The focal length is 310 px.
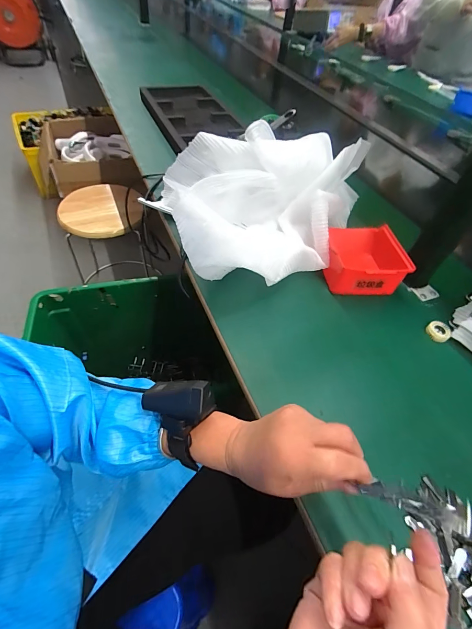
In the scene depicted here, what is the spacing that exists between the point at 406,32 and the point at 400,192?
3.170 feet

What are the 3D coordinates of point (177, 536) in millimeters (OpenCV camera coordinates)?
(-102, 390, 569)

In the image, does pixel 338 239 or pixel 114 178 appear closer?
pixel 338 239

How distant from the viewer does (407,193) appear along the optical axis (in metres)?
2.341

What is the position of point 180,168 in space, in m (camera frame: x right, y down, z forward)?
(-0.089, -0.240, 0.496)

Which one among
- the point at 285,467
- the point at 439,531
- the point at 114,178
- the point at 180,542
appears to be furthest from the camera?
the point at 114,178

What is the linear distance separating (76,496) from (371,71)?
7.758 ft

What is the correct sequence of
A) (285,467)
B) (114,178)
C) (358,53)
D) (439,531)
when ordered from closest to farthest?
(285,467) < (439,531) < (114,178) < (358,53)

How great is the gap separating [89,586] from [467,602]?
1.228 ft

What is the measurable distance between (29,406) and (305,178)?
19.90 inches

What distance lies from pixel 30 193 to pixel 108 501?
226.9 cm

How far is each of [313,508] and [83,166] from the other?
4.769 feet

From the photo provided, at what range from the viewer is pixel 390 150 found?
2001 mm

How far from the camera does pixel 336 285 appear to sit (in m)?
0.501

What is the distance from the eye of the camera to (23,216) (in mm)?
1987

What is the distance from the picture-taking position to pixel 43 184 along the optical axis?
70.24 inches

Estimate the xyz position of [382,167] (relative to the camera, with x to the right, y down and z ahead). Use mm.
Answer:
(1067, -1076, 2196)

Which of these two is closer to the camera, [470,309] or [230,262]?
[230,262]

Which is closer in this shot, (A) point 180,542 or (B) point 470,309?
(B) point 470,309

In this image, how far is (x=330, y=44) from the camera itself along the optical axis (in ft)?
5.599

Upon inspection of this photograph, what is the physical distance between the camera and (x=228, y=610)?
0.490 m

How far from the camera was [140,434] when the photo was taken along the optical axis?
0.336 meters

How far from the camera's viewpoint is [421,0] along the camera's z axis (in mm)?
1594
